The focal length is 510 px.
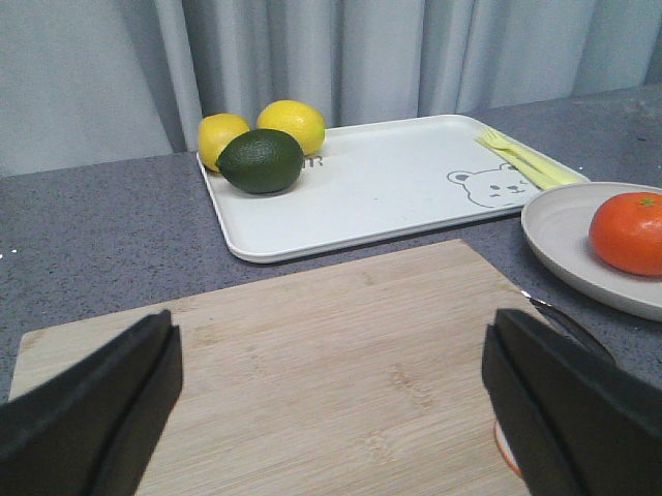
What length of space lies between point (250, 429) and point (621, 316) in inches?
10.71

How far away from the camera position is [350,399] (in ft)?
0.930

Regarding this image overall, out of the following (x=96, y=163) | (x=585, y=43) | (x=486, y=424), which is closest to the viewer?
(x=486, y=424)

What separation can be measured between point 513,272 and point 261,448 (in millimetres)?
252

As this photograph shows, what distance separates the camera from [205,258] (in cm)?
43.0

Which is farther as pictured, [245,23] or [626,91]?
[626,91]

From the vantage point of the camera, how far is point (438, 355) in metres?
0.312

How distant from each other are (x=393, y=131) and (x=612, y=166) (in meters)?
0.268

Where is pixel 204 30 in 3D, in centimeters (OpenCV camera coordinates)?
(-15.1, -23.1, 60.5)

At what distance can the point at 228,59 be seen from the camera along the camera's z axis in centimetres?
61.8

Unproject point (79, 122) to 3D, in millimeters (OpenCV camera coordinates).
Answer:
(-285, -116, 576)

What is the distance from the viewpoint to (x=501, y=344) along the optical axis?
102 millimetres

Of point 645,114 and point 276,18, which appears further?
point 645,114

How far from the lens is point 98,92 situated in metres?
0.566

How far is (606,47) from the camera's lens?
849 mm

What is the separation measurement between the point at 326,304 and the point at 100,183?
33.8 cm

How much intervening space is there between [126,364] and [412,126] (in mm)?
653

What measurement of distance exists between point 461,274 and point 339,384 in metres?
0.142

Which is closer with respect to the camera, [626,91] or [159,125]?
[159,125]

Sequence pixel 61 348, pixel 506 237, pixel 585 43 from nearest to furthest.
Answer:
pixel 61 348, pixel 506 237, pixel 585 43

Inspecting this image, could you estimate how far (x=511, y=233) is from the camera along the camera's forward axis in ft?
1.535

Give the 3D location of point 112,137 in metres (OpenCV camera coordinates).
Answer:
(-0.257, -0.102, 0.596)

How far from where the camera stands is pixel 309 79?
2.160 ft
